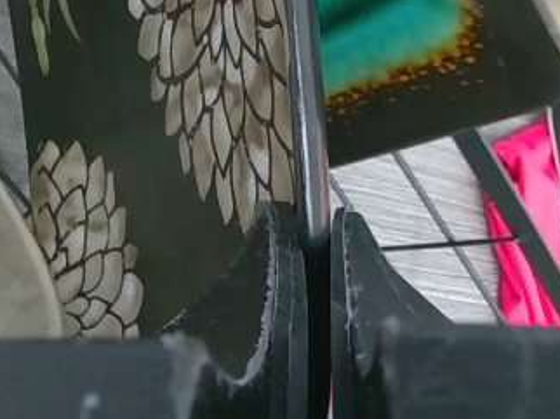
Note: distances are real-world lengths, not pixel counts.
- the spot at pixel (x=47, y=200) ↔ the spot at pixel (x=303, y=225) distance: 0.157 meters
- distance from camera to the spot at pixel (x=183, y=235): 0.183 meters
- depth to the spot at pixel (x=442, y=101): 0.207 meters
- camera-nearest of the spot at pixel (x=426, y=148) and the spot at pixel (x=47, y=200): the spot at pixel (x=47, y=200)
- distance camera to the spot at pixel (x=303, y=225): 0.120 meters
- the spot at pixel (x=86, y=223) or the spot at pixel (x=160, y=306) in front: the spot at pixel (x=160, y=306)
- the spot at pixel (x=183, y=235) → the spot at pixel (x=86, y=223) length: 0.060 meters
